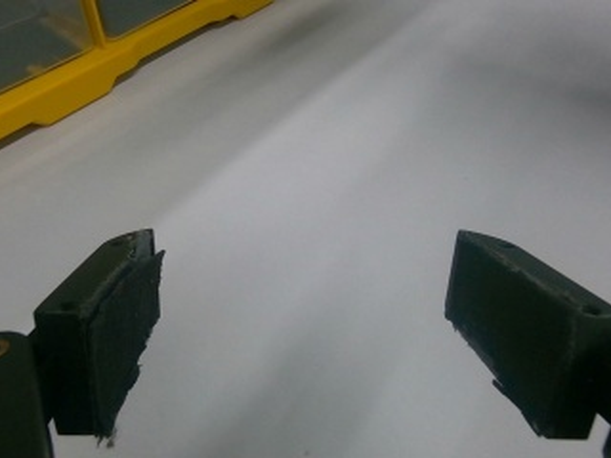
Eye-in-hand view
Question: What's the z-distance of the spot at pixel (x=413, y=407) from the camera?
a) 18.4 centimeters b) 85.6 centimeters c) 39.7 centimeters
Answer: a

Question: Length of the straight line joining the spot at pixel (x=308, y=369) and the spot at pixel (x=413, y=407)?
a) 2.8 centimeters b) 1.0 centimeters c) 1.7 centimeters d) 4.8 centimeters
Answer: d

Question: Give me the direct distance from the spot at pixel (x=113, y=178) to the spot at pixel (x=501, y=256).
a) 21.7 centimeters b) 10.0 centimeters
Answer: a

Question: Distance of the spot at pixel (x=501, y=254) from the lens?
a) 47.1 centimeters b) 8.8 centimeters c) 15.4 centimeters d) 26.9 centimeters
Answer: b

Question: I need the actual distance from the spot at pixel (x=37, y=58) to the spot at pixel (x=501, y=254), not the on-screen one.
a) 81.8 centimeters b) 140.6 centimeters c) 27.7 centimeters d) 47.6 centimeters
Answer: c

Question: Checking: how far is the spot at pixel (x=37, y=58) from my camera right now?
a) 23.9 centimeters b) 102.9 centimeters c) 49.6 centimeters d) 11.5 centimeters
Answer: a

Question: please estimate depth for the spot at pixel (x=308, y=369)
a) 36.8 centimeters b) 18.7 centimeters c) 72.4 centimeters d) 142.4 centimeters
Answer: b

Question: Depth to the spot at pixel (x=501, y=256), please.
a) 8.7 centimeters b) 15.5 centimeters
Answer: a

